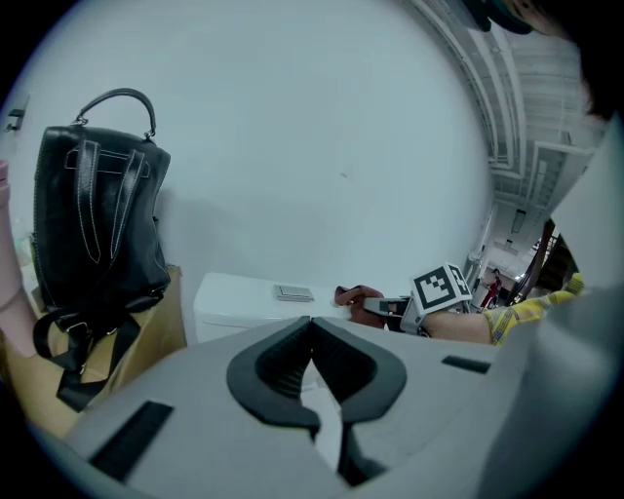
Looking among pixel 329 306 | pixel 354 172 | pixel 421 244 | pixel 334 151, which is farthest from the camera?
pixel 421 244

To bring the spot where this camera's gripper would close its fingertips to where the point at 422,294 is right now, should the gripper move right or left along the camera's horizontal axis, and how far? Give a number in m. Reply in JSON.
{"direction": "right", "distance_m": 0.162}

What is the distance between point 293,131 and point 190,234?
1.247 ft

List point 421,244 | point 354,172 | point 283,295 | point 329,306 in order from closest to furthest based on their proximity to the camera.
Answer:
point 283,295, point 329,306, point 354,172, point 421,244

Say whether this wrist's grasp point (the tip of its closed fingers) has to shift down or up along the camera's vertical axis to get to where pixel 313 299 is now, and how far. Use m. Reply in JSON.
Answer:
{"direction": "down", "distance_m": 0.062}

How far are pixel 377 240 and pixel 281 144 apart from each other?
47.2 cm

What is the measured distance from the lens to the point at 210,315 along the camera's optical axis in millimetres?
189

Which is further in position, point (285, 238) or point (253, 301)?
point (285, 238)

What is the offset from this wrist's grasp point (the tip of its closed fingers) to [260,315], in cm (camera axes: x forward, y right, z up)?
(11.7, -9.2, -6.0)

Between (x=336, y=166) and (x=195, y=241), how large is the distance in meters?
0.445

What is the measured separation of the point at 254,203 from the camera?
1.168 ft

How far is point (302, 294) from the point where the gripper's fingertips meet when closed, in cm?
20.4

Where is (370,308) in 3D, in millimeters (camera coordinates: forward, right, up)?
(280, 124, -126)

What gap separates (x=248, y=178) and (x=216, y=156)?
9.6cm

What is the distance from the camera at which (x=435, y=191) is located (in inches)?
24.46

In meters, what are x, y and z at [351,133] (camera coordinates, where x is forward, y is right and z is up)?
(0.378, 0.125, 0.354)

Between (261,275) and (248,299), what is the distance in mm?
181

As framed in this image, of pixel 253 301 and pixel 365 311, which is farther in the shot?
pixel 365 311

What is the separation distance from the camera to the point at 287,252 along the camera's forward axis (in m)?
0.433

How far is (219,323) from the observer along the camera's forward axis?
0.198 m

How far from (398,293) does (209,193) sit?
0.976 m

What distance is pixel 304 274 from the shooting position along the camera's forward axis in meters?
0.480

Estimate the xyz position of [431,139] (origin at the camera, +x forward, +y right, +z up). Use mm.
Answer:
(506, 595, 534)

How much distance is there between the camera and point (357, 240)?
515 millimetres

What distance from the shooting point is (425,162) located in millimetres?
531

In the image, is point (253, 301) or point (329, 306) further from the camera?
point (329, 306)

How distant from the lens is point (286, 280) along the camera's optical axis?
46.1cm
